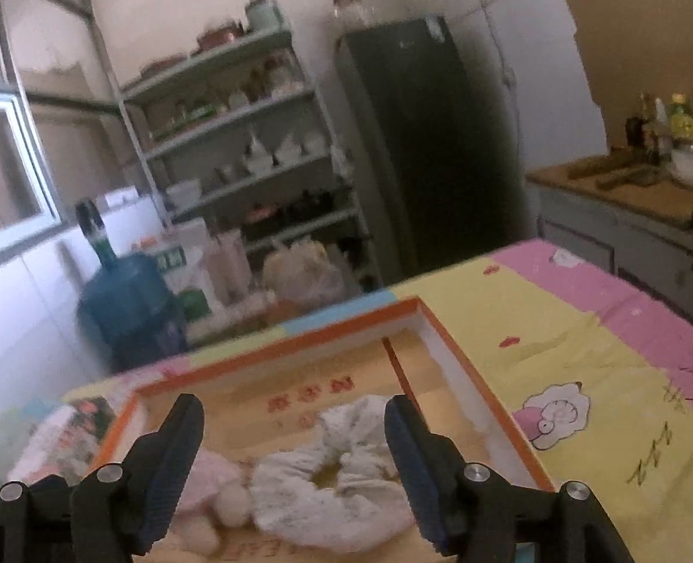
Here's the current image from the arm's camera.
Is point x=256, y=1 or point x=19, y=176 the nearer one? point x=19, y=176
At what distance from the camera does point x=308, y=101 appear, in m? 1.91
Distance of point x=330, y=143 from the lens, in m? 1.80
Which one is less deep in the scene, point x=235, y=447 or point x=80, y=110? point x=235, y=447
